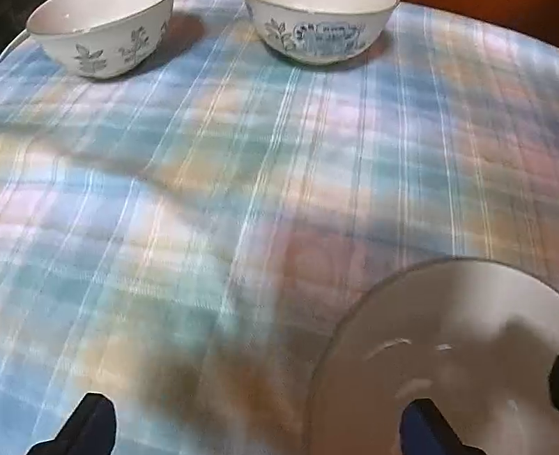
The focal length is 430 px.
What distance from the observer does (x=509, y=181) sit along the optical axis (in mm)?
271

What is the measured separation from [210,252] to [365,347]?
4.57 inches

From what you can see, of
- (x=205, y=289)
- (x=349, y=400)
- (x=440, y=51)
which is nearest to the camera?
(x=349, y=400)

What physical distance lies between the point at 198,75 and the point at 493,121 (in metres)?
0.239

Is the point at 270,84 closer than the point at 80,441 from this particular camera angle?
No

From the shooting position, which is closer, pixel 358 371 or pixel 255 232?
pixel 358 371

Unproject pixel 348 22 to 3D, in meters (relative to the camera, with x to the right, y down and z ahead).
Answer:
(0.048, -0.141, 0.268)

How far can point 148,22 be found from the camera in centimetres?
27.6

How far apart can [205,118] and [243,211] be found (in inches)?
3.51

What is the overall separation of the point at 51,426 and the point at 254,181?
0.175 meters

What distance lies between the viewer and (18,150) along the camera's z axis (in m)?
0.265

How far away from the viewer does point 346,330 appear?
12.4 centimetres

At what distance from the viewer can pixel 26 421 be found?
16.2 cm

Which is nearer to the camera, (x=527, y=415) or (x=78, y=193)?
(x=527, y=415)

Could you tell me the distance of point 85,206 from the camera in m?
0.239

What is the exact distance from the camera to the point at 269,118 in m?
0.292

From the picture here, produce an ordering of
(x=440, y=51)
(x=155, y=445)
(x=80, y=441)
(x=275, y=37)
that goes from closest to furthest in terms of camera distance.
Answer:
(x=80, y=441)
(x=155, y=445)
(x=275, y=37)
(x=440, y=51)

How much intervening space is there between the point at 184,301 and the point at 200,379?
0.134ft

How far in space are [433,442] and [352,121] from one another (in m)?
0.242

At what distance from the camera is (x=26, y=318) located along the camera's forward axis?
0.638 feet

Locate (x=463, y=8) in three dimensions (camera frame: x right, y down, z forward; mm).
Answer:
(214, -260, 422)

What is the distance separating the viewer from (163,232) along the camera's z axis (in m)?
0.229

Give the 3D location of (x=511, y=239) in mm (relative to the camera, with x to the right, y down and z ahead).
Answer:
(144, 4, 240)
